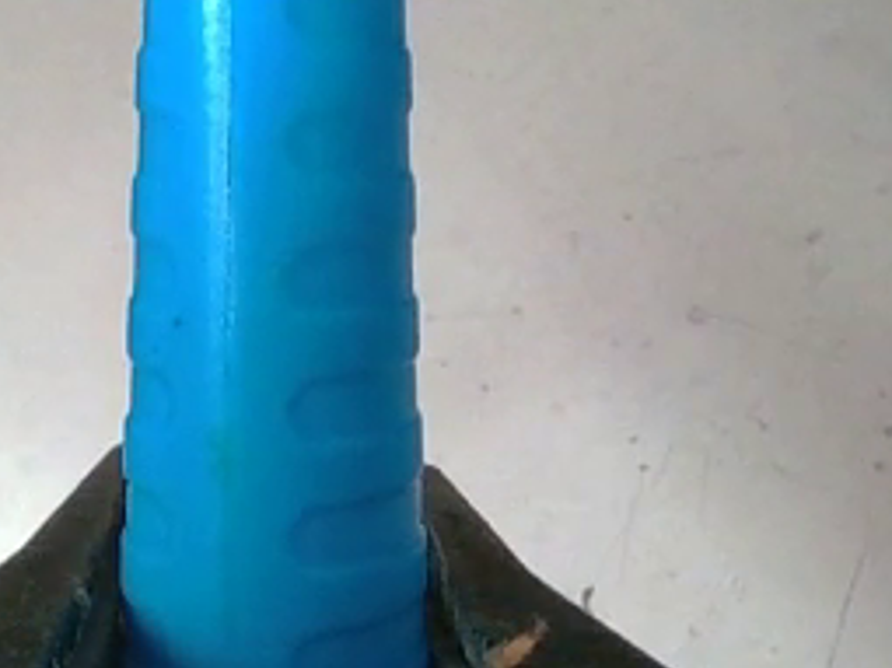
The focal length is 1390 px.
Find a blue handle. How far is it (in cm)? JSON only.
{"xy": [274, 536], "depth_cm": 9.4}
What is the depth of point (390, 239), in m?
0.097
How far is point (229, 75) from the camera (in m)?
0.092
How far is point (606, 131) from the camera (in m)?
0.383
